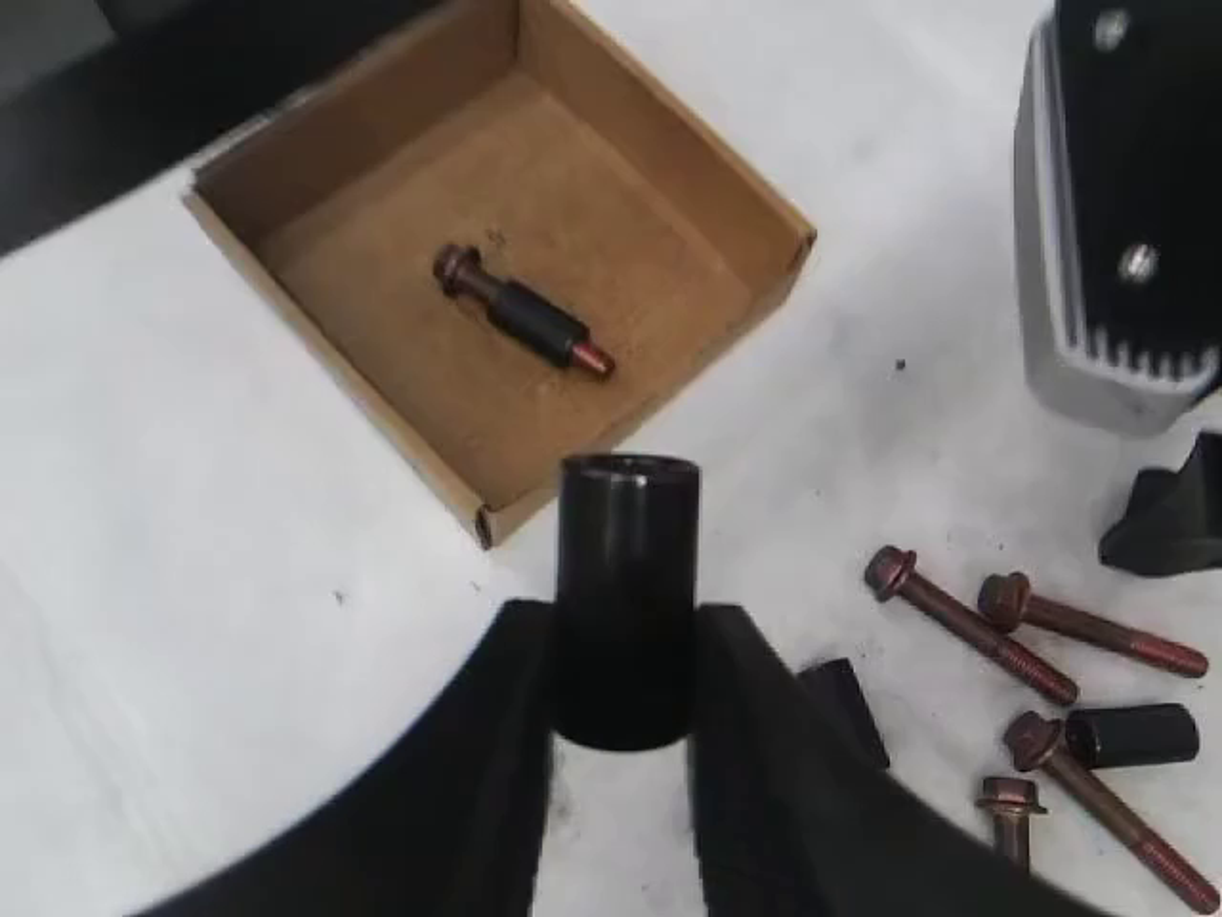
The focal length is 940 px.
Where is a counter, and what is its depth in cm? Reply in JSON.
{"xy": [231, 633], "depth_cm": 30.1}
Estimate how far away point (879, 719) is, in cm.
30.3
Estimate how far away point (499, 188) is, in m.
0.369
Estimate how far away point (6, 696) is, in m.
0.290
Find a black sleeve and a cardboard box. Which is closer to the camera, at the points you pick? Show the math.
Black sleeve: at (629, 575), depth ~ 11.0 cm
Cardboard box: at (669, 144), depth ~ 35.0 cm
Comparison: 11.0 < 35.0
Closer: black sleeve
